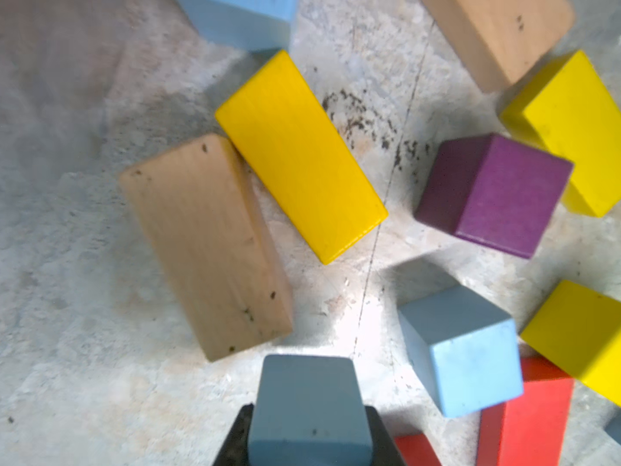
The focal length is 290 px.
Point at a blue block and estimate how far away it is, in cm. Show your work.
Position in the image: (311, 444)
Endpoints: (250, 430), (369, 430)
Apparent size = 369 − 250 = 119 px
True size ≈ 3.1 cm
Depth = focal length × true size / apparent size = 290 × 3.1 / 119 = 7.6 cm
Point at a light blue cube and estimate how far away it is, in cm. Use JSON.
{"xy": [244, 16], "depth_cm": 7.5}
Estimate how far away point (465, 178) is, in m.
0.090
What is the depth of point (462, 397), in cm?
10.3
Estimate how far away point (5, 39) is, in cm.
9.4
